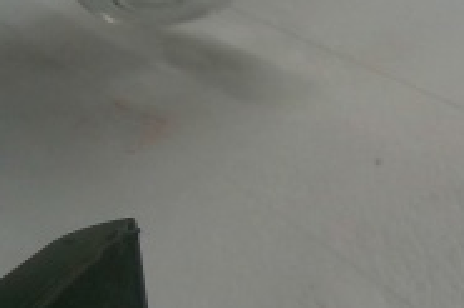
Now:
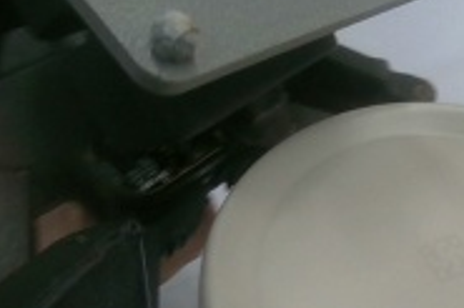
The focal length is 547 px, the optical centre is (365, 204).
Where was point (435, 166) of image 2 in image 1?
out of view
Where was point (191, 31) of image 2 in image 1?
out of view
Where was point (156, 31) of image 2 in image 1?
out of view
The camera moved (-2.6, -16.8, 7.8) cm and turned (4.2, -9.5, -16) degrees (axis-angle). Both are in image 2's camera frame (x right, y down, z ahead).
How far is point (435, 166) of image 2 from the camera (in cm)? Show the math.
Match in image 1: out of view, so can't triangulate
Estimated depth: about 9.2 cm
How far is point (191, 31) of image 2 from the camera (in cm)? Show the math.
Match in image 1: out of view, so can't triangulate
Estimated depth: about 7.2 cm
